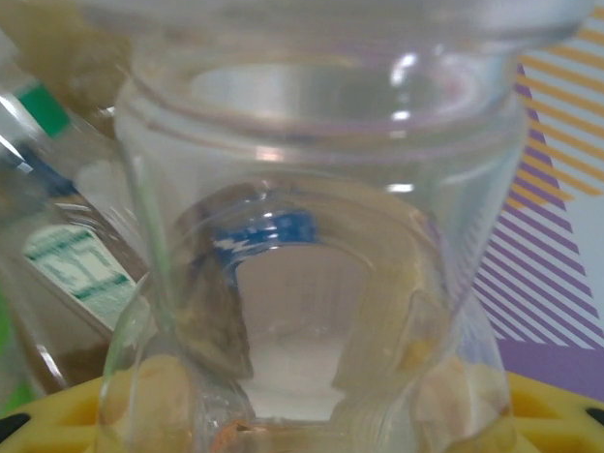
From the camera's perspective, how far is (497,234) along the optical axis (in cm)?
23.7

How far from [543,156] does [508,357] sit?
0.454 feet

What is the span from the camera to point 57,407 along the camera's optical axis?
0.063 metres

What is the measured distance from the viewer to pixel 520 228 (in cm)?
22.5

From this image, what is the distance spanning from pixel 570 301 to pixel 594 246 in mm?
37

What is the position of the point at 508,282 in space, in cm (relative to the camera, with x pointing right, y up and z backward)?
(13.1, -3.5, -24.2)

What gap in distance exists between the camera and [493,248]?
242 mm

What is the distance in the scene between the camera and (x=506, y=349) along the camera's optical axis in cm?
25.7

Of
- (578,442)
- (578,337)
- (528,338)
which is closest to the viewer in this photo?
(578,442)

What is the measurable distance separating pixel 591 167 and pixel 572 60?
0.173 ft

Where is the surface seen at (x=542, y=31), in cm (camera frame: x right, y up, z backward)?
(11.7, 9.5, -18.6)

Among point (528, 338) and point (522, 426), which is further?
point (528, 338)

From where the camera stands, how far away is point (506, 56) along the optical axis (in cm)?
20.1

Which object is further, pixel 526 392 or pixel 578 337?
pixel 578 337

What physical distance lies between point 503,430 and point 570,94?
0.189 m

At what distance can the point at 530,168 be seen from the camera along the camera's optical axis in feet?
0.692

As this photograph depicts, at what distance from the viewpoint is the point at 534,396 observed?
0.216ft

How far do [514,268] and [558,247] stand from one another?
30mm

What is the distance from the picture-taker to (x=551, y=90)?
192mm

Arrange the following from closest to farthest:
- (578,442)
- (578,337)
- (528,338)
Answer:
(578,442) → (578,337) → (528,338)

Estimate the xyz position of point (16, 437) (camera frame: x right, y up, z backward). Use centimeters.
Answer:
(-4.2, -3.1, -5.5)
